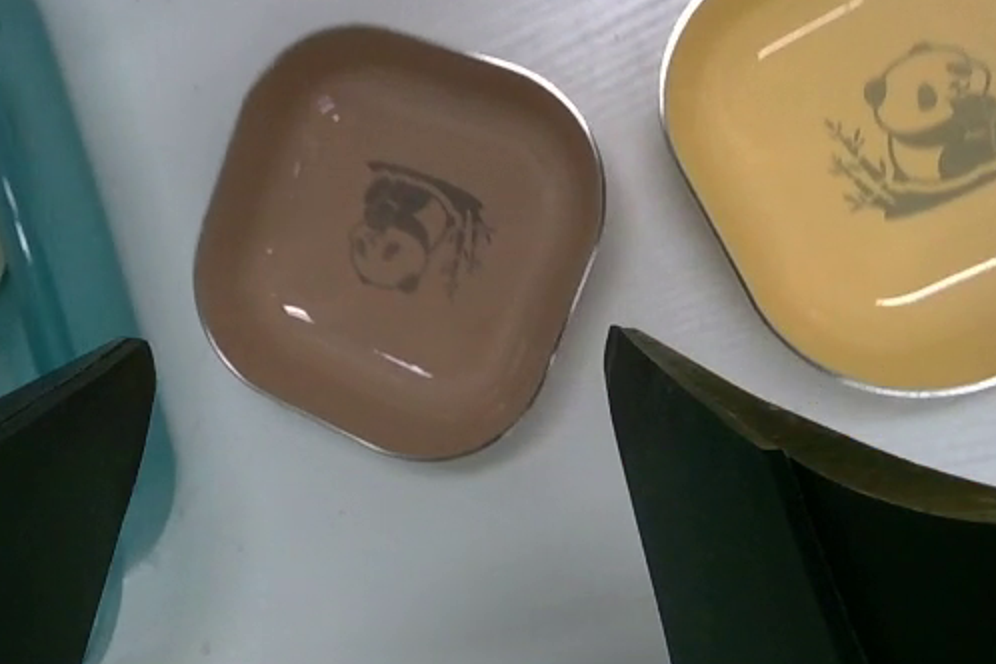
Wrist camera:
Which way should a virtual pan shift the view, left or right, so that the yellow plate at column 853, row 81 drifts toward the edge?
Answer: left
If a curtain were drawn across the photo starting from the left edge, would the yellow plate at column 853, row 81 be hidden before the centre is?
Answer: no
